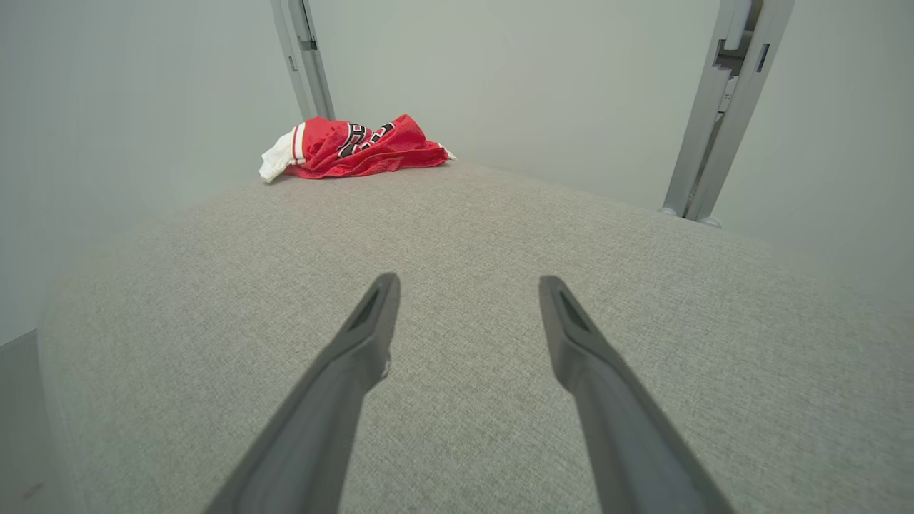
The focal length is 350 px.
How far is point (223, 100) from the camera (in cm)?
83.2
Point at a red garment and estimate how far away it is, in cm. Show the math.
Pixel: (344, 152)
Edge pixels: (293, 148), (438, 144)
Span in the image = √((438 − 293)² + (148 − 144)²) = 145 px
Real span ≈ 20.6 cm
Distance = focal length × real span / span in the image = 350 × 20.6 / 145 = 49.7 cm
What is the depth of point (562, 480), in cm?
16.2
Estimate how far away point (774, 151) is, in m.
0.50
